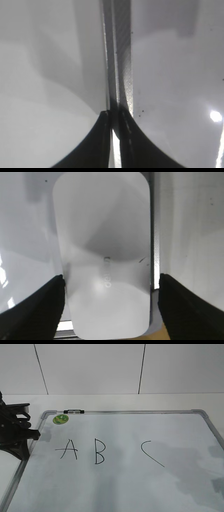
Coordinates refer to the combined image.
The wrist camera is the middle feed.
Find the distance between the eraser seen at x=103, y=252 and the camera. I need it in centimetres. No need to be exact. 11
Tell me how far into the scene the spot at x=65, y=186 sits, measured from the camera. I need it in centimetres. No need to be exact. 11
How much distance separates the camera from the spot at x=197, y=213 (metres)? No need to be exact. 0.15
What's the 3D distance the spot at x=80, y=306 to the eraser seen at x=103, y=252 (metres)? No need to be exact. 0.05
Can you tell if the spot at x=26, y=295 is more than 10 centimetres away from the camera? yes
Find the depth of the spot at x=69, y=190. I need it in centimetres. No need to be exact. 11
